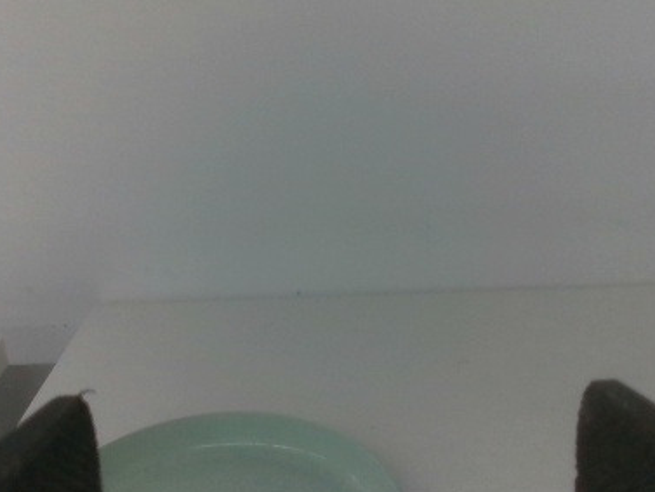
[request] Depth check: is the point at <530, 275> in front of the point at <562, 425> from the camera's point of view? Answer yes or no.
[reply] No
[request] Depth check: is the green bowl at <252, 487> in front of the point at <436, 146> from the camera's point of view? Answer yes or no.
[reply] Yes
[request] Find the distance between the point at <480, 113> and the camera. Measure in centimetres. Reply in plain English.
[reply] The distance from the camera to the point at <480, 113> is 60.0 centimeters.
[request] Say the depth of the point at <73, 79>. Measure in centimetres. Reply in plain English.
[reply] From the viewpoint of this photo, the point at <73, 79> is 59.5 centimeters away.
